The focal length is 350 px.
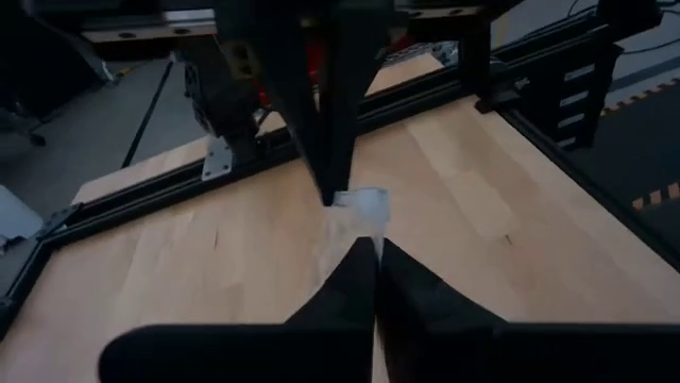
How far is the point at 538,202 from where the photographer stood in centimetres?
35.4

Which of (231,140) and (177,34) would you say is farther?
(231,140)

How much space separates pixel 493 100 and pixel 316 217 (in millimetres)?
297

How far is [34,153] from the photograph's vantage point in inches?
119.05

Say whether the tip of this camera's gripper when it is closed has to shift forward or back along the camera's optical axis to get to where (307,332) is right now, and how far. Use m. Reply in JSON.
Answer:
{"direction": "back", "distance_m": 0.075}

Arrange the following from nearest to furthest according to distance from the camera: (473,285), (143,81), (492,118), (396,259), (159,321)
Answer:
1. (396,259)
2. (473,285)
3. (159,321)
4. (492,118)
5. (143,81)

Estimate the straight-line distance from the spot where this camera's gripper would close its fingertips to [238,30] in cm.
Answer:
9.2

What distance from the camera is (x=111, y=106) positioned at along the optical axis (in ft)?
10.899

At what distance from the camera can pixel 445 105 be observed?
51.4 cm

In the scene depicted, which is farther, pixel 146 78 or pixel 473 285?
pixel 146 78

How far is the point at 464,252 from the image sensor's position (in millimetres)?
338

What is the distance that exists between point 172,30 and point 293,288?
285 millimetres

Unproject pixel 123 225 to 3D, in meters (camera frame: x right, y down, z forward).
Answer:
(-0.349, 0.049, 0.545)

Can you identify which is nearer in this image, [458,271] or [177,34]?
[177,34]

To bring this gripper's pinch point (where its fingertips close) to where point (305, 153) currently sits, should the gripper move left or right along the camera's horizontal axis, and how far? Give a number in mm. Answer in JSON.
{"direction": "left", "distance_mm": 26}

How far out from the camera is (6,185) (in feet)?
8.861

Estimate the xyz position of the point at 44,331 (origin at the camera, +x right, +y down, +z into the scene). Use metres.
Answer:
(-0.378, 0.173, 0.431)

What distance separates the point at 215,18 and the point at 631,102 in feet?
5.894

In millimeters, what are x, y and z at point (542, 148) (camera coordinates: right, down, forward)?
(236, -54, 402)

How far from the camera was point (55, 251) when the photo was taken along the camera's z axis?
548mm

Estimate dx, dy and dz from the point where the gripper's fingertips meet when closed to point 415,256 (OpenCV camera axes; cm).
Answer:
(6.5, 4.5, 24.2)

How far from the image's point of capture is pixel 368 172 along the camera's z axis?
46.2 centimetres

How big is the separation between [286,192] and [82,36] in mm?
361

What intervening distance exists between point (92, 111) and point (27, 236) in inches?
69.62

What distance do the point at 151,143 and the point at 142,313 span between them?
2.489 meters

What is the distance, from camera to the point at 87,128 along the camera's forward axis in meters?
3.104

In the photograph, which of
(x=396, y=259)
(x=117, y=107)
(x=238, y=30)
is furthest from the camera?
(x=117, y=107)
